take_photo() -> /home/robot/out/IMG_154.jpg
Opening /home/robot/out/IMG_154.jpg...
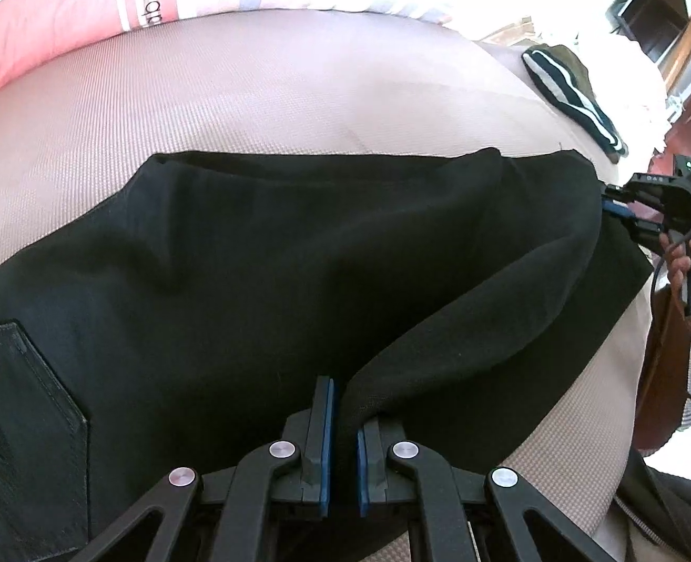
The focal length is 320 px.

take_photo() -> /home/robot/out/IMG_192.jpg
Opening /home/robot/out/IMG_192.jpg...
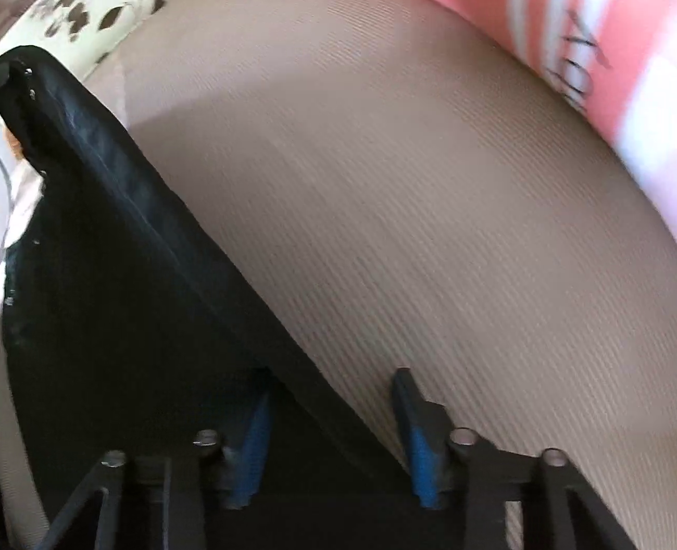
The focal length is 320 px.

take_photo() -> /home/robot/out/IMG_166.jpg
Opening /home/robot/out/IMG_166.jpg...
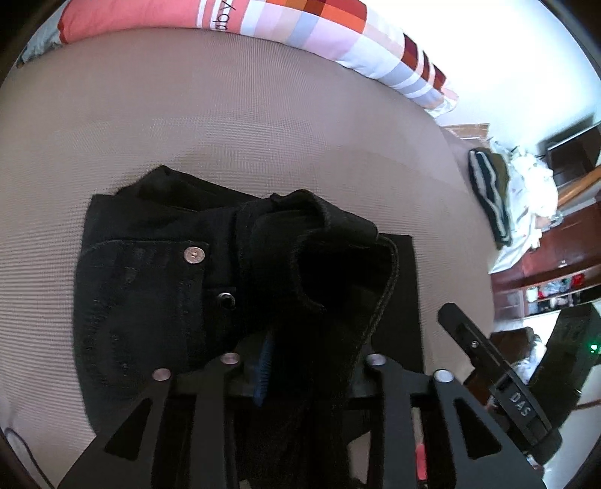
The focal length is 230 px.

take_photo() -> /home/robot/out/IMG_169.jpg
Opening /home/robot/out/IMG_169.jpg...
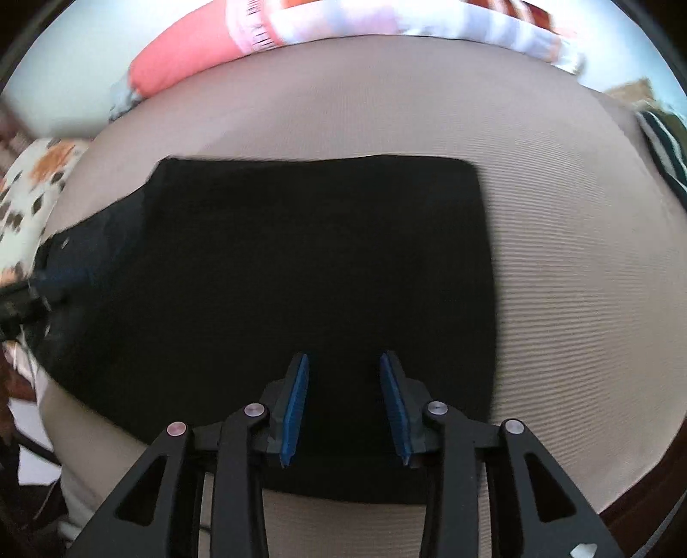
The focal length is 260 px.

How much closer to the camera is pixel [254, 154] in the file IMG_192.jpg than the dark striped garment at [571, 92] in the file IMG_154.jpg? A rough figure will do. 39 centimeters
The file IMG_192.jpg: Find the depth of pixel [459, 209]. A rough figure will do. approx. 13 centimeters
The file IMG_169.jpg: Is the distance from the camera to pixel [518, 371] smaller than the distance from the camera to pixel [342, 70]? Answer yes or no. yes
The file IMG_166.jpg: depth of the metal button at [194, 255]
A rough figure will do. approx. 12 centimeters
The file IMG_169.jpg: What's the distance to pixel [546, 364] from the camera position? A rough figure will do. approx. 12 centimeters
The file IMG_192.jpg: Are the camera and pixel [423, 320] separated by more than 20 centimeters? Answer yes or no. no
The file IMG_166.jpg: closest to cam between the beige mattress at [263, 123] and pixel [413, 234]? the beige mattress at [263, 123]
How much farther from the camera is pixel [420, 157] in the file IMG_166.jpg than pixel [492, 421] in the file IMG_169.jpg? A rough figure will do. 26 centimeters
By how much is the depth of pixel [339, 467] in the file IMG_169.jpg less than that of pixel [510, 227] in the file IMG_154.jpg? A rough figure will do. 10 centimeters
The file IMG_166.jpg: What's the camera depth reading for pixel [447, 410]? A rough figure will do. approx. 5 centimeters
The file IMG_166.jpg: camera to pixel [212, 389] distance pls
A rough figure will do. approx. 6 centimeters
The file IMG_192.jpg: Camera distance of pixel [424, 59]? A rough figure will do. approx. 15 centimeters
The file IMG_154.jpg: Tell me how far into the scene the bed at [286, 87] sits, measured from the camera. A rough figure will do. approx. 25 centimeters
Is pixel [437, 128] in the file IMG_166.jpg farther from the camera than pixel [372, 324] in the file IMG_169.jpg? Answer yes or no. yes
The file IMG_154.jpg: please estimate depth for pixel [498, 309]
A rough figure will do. approx. 15 centimeters
